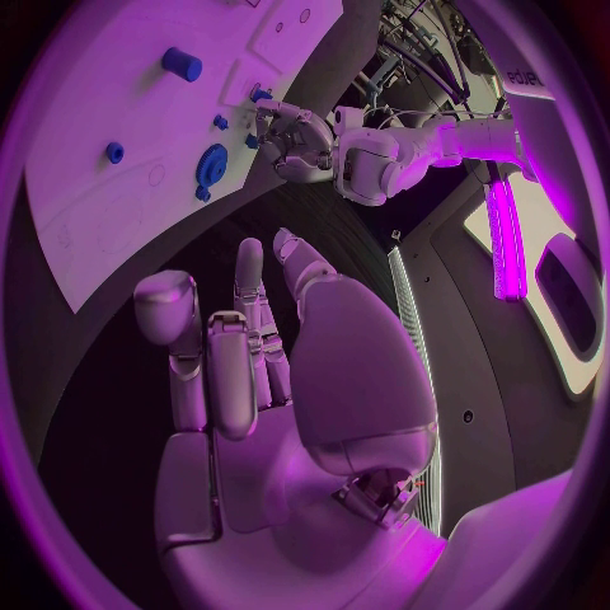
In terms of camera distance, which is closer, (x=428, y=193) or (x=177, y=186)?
(x=177, y=186)

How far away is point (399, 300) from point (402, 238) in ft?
4.066

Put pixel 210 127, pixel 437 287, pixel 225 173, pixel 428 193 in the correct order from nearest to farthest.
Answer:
pixel 210 127 → pixel 225 173 → pixel 437 287 → pixel 428 193

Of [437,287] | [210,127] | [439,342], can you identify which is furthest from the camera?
[437,287]

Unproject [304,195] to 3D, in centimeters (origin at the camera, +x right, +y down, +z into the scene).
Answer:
(4.4, -91.0, 164.2)

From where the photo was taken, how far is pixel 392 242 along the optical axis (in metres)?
2.707

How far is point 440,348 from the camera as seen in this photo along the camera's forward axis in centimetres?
124.3

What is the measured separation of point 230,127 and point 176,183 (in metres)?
0.106

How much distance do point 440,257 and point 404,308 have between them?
0.766 m

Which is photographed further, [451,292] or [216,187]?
[451,292]

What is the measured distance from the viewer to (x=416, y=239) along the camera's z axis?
7.891 feet

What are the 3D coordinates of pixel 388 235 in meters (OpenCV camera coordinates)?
(1.542, -0.969, 2.687)

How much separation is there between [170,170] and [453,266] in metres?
2.387

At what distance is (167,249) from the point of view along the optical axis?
0.253 m

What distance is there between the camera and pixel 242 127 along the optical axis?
0.215 metres

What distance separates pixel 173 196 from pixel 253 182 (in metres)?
0.292

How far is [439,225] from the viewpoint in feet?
6.736

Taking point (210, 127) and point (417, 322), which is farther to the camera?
point (417, 322)

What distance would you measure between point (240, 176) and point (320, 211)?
1544 mm

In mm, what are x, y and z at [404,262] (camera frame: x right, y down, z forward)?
(1641, -533, 2374)

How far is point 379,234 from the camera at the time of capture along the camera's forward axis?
8.855ft

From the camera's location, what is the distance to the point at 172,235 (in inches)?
9.71

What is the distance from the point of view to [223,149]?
0.662 ft
